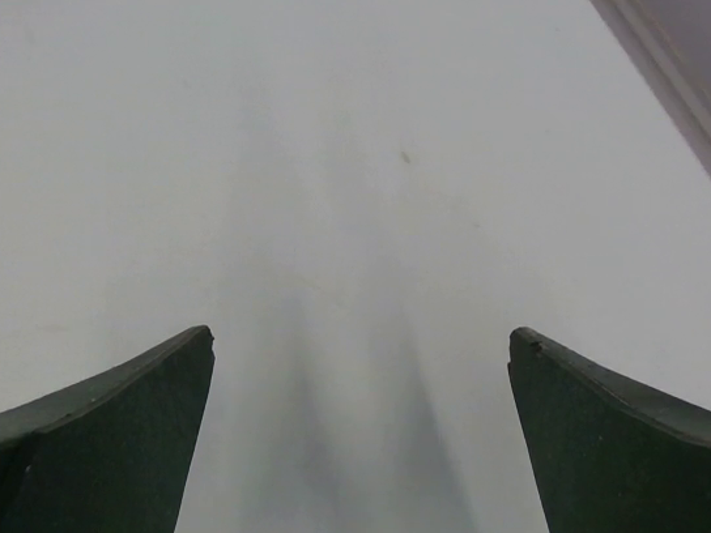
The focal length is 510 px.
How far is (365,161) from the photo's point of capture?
0.320 m

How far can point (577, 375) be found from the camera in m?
0.102

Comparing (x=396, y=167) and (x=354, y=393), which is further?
(x=396, y=167)

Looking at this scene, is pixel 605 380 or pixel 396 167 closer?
pixel 605 380

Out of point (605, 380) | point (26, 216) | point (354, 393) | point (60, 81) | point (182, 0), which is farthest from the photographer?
point (182, 0)

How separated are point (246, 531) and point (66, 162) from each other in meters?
0.257

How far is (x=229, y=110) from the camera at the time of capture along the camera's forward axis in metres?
0.350

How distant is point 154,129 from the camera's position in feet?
1.129

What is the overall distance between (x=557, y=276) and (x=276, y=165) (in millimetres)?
179

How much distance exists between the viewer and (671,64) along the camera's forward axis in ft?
1.178

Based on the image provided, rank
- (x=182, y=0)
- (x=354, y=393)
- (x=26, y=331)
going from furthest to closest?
(x=182, y=0) > (x=26, y=331) > (x=354, y=393)

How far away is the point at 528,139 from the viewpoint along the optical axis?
32.3cm

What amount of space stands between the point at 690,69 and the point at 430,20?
0.189 metres

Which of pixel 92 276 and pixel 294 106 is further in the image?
pixel 294 106

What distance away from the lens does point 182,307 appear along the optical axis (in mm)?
274

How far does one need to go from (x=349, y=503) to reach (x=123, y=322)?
5.92 inches

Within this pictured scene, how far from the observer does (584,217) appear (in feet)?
0.954

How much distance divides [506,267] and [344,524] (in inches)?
6.03

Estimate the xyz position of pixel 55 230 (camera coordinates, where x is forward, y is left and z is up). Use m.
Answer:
(0.305, 0.179, 0.021)

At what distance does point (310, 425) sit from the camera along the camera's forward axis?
0.238m

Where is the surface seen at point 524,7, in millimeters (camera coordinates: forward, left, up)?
(393, -130, 199)

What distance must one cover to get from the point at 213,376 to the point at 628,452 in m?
0.208

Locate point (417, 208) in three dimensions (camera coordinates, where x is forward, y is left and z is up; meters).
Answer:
(0.300, -0.036, 0.034)
